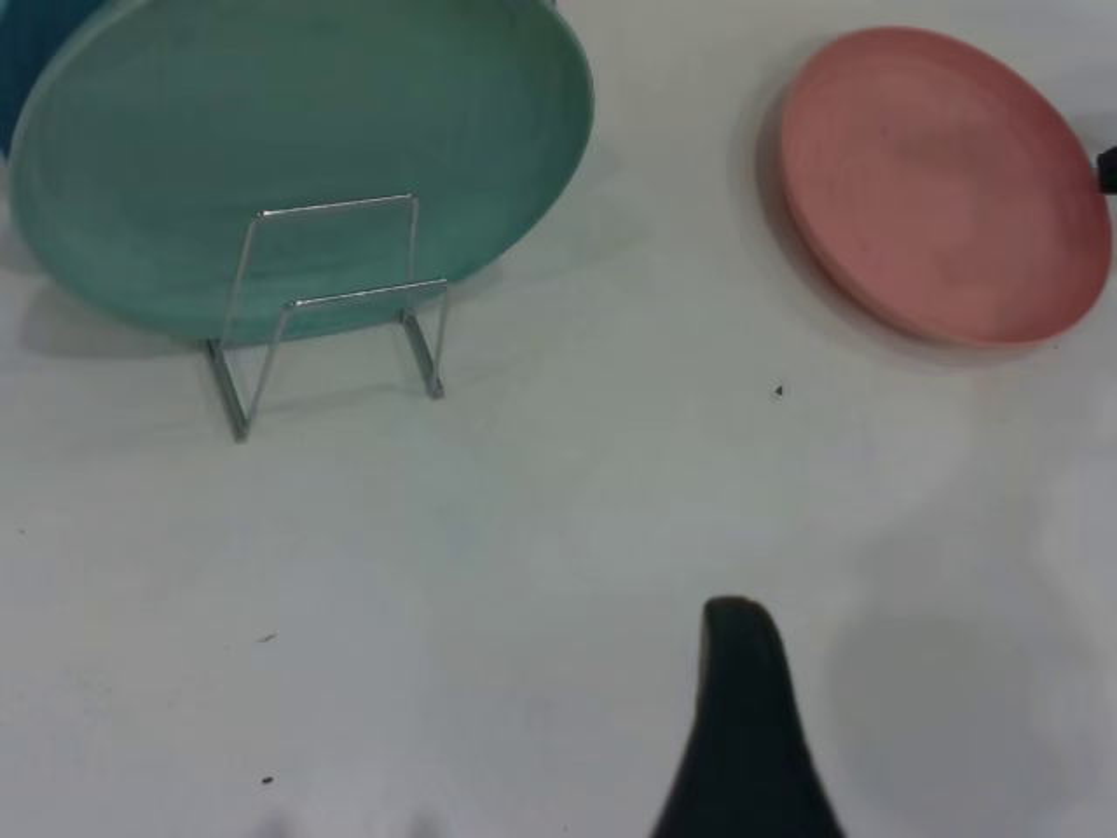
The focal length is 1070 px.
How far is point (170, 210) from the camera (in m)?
0.389
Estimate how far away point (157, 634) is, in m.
0.403
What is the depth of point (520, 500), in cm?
46.4
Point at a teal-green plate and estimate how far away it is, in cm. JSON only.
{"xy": [184, 117], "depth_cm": 35.4}
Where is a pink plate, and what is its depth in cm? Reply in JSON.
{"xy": [945, 196], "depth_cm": 59.5}
